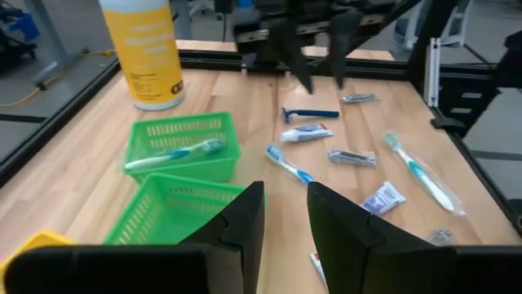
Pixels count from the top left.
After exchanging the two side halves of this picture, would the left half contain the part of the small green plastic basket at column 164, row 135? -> No
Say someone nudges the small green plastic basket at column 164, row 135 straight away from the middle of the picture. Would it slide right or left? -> Left
